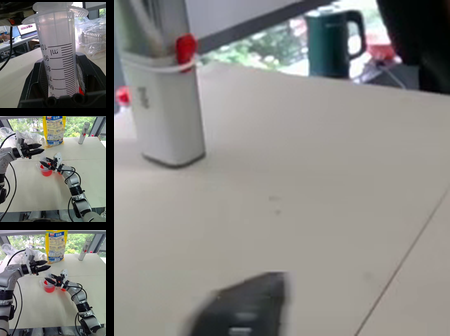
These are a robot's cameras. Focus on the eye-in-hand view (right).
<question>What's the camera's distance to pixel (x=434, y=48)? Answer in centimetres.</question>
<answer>The camera is 103.7 centimetres from pixel (x=434, y=48).</answer>
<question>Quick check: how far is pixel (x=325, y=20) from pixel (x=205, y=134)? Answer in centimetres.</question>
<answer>My estimate is 81.7 centimetres.</answer>
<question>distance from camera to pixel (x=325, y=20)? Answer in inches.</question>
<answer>Close to 54.8 inches.</answer>
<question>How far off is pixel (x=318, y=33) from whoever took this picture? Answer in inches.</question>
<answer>55.5 inches or so.</answer>
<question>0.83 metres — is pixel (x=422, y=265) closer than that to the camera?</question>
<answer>Yes</answer>
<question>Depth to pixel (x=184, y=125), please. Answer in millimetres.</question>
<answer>Estimated at 574 millimetres.</answer>
